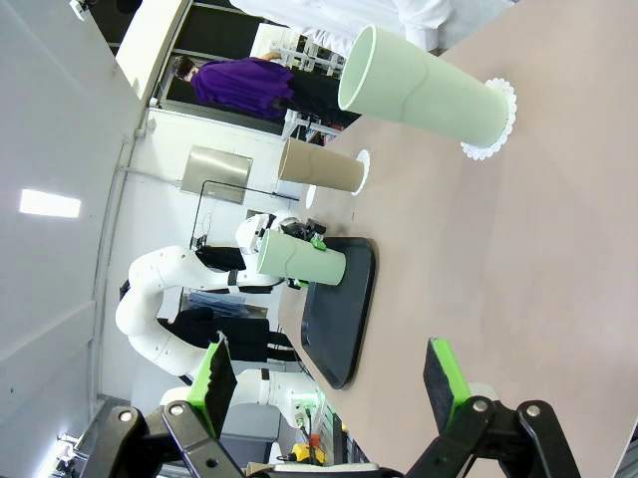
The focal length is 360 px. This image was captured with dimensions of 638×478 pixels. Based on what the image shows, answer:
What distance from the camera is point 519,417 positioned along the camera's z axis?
0.09 metres

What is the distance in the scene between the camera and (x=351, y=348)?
0.58 meters

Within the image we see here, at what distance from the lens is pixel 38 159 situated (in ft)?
6.96

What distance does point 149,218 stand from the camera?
13.767 ft

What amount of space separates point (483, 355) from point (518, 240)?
0.354 feet

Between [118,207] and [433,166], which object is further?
[118,207]

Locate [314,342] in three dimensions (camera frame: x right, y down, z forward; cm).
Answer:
(-1.6, 20.3, 77.4)

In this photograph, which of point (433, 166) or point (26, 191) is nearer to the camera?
point (433, 166)

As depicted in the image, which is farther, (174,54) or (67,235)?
(174,54)

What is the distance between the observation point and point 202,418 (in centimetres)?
9.8

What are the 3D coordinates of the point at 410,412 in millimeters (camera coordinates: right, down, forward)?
(104, 192, 387)

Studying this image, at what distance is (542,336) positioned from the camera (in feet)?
0.78

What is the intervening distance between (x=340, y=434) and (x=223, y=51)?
190.82 inches

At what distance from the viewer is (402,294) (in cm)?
46.7

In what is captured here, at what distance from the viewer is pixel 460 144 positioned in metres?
0.39

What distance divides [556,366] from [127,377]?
16.445 ft

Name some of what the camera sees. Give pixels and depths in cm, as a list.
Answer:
- tray (344, 309): 64.7 cm
- tan-brown cup (319, 166): 66.0 cm
- coaster (364, 156): 70.3 cm
- mint cup (424, 90): 28.5 cm

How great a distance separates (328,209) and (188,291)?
3780 millimetres
